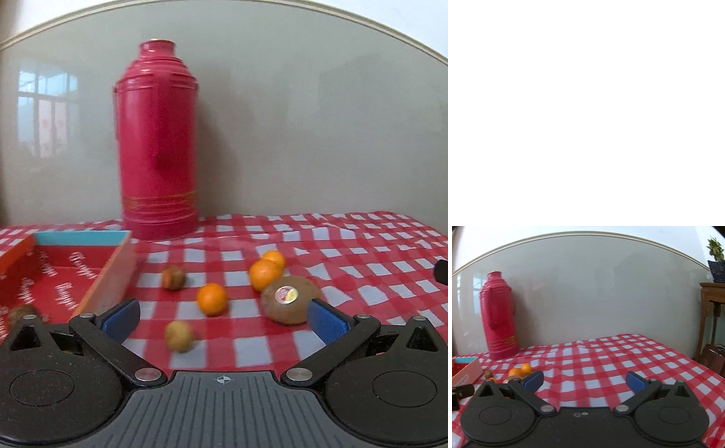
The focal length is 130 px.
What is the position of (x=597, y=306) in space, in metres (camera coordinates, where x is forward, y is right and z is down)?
(0.564, 0.058, -0.161)

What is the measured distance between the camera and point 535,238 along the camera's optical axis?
427mm

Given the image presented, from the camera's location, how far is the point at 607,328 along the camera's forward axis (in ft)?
1.954

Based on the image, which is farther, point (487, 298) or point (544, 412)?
point (487, 298)

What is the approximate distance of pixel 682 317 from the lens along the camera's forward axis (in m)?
0.637

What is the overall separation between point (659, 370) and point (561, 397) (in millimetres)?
237

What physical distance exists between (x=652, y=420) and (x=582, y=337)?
0.552 meters

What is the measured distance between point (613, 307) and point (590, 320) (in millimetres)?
125

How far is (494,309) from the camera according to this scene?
1.192ft

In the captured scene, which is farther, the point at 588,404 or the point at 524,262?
the point at 524,262

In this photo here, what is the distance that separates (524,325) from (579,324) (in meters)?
0.259

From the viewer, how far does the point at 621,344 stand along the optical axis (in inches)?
18.81

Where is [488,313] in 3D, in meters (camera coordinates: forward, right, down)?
(0.350, -0.344, -0.102)

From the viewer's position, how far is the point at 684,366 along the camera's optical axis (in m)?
0.260

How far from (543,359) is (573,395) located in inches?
7.99

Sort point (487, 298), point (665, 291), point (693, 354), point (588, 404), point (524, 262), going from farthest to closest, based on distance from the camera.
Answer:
point (693, 354)
point (665, 291)
point (524, 262)
point (487, 298)
point (588, 404)

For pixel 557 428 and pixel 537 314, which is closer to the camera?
pixel 557 428

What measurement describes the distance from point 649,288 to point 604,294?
26.2cm

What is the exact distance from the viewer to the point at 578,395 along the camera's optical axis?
229 millimetres

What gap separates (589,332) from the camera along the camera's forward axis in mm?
590

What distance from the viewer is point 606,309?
22.50 inches

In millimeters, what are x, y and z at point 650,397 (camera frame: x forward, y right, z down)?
(66, 41, 34)

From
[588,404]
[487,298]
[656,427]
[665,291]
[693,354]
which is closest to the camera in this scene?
[656,427]
